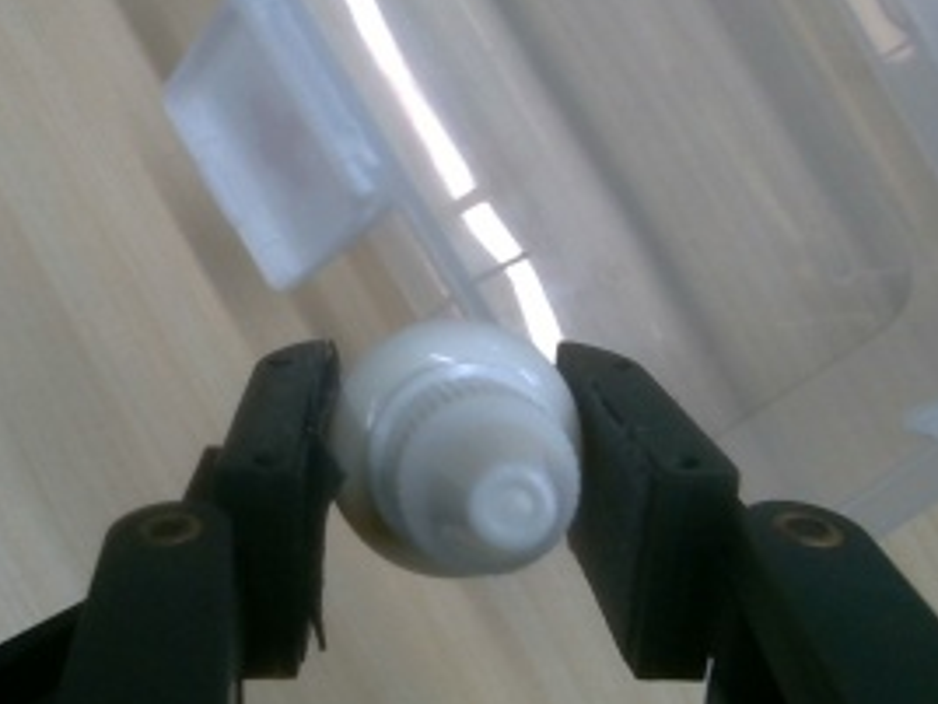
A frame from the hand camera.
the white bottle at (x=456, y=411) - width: 1.1 inches.
